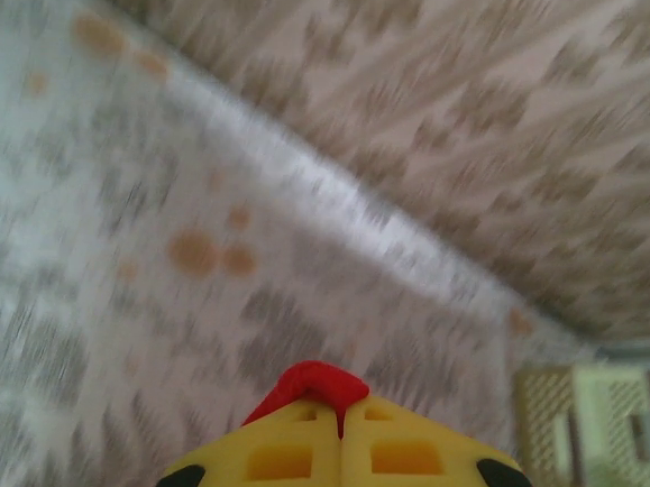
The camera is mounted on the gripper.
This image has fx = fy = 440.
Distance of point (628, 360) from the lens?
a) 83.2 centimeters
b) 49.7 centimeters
a

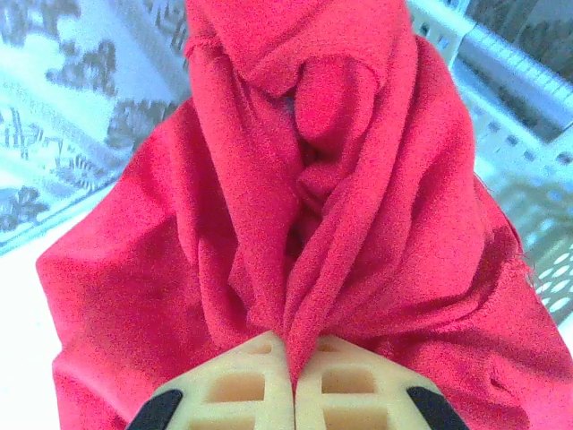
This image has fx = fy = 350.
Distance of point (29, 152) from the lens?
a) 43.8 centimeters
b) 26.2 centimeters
b

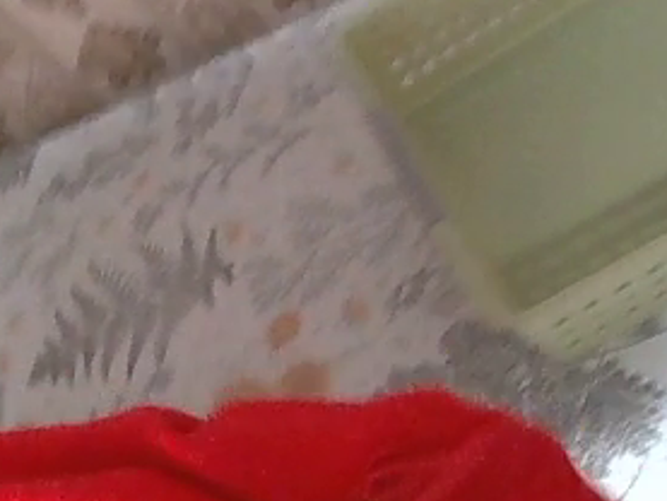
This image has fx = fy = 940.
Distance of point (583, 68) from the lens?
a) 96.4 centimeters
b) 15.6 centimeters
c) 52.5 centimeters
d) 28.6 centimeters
c

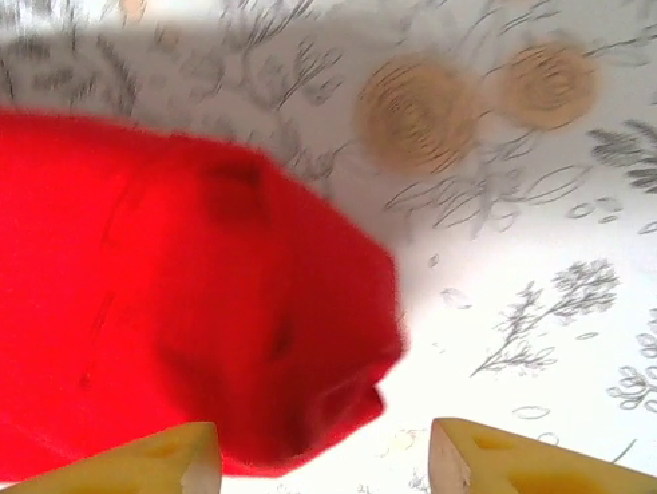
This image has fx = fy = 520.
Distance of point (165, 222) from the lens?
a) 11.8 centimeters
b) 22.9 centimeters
a

